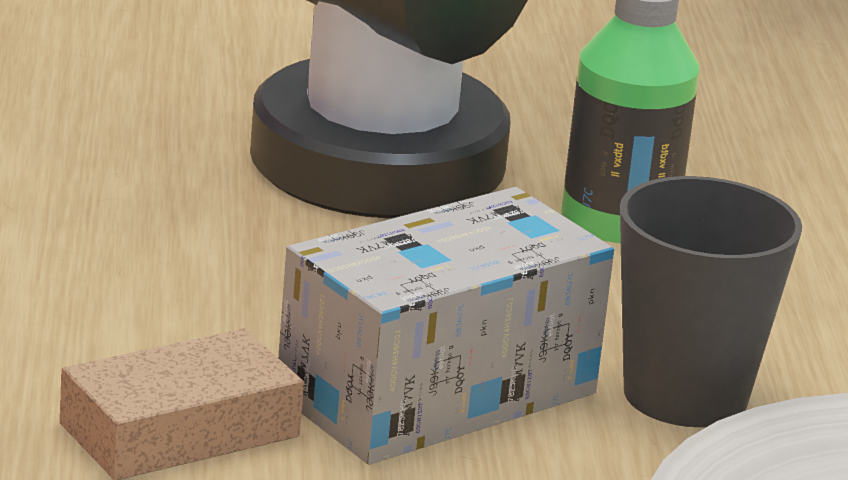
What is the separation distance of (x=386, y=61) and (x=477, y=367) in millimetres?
234

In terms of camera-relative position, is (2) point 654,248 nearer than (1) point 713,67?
Yes

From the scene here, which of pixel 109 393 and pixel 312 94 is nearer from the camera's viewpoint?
pixel 109 393

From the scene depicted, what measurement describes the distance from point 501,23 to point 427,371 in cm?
26.6

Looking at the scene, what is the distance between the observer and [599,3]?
5.834ft

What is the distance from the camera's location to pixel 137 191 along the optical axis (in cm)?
150.7

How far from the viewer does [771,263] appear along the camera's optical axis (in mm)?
1306

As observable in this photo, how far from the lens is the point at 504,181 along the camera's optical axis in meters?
1.553

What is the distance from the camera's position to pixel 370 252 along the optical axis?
1307 millimetres

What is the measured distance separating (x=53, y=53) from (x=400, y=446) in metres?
0.438

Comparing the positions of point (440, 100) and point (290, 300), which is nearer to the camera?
point (290, 300)

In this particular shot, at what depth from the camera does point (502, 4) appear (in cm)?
149.5

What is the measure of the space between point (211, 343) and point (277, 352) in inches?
2.44

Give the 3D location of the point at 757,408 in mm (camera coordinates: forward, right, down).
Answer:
(1315, 143, 72)

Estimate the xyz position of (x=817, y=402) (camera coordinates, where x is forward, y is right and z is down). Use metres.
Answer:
(1.325, 0.169, 0.070)

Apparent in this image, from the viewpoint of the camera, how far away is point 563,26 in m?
1.742

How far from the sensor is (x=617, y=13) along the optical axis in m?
1.473
